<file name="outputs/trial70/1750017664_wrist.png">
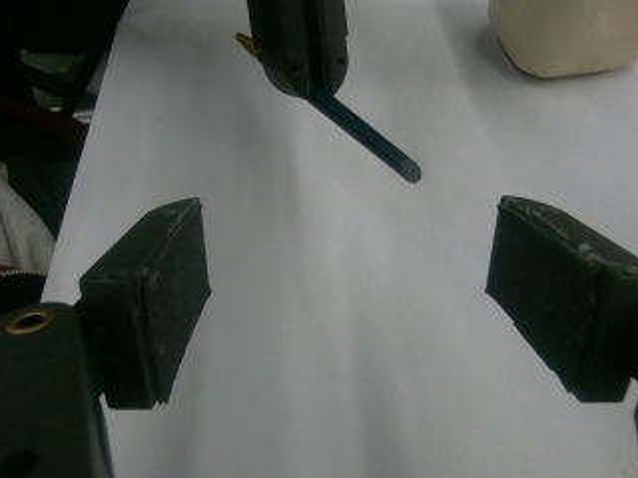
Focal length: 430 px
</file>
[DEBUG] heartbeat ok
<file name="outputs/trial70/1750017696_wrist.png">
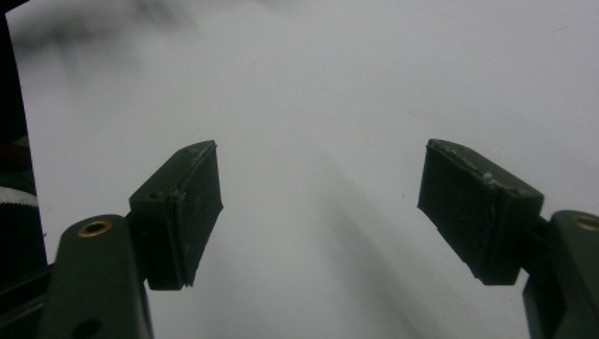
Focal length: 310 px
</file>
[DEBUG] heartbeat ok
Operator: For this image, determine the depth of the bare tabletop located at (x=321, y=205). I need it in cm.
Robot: 17.0 centimetres.
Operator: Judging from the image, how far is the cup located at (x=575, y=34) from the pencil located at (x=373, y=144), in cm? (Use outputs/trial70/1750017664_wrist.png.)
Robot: 18.4 centimetres.
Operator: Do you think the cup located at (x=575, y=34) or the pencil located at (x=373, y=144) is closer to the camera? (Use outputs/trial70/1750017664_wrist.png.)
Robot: The pencil.
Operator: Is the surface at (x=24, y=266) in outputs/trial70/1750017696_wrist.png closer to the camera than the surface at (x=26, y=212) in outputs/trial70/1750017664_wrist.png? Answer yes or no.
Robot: Yes.
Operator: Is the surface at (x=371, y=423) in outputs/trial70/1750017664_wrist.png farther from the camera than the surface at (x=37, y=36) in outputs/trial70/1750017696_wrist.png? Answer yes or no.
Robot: No.
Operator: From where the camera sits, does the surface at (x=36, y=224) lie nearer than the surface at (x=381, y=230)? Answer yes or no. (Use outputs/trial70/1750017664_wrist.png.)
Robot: No.
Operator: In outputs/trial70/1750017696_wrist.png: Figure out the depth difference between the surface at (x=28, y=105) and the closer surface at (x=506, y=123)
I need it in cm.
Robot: 11.5 centimetres.
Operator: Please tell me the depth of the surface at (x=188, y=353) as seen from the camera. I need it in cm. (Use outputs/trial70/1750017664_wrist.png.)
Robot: 18.8 centimetres.
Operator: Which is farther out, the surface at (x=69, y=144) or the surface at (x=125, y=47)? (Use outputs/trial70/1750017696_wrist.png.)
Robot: The surface at (x=125, y=47).
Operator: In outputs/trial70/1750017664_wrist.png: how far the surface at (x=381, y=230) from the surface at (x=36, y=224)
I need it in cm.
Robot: 20.8 centimetres.
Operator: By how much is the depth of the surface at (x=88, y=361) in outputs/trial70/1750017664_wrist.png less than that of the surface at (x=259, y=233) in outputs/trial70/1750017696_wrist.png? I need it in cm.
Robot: 10.5 centimetres.
